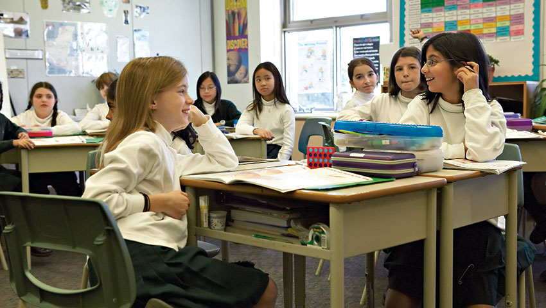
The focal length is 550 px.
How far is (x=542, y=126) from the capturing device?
305 cm

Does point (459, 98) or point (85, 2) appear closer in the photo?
point (459, 98)

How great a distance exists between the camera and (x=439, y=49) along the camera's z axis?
191 cm

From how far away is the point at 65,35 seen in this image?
18.2ft

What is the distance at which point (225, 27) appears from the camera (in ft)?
21.2

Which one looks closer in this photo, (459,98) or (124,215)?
(124,215)

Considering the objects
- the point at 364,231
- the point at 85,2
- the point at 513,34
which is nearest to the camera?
the point at 364,231

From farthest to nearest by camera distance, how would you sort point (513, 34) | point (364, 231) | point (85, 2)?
point (85, 2) > point (513, 34) > point (364, 231)

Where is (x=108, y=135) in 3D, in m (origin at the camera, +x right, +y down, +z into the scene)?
(-0.45, -0.05, 1.52)

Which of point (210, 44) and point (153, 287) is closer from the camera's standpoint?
point (153, 287)

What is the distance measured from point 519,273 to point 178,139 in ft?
4.43

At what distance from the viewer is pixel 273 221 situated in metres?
1.43

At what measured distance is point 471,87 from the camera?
1.84 m

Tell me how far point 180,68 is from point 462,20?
3881 mm

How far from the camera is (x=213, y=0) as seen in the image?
657 centimetres

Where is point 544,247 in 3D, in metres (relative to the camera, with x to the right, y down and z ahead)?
(1.62, 0.56, 3.30)

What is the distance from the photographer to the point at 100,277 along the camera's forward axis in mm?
1170

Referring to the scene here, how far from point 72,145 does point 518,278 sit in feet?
7.98

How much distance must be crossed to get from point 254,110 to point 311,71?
207 cm

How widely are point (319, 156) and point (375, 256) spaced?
663 millimetres

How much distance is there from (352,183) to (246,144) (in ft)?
7.92

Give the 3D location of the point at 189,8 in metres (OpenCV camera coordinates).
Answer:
(-0.97, -1.69, 6.40)

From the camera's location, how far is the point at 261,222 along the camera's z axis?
4.80ft
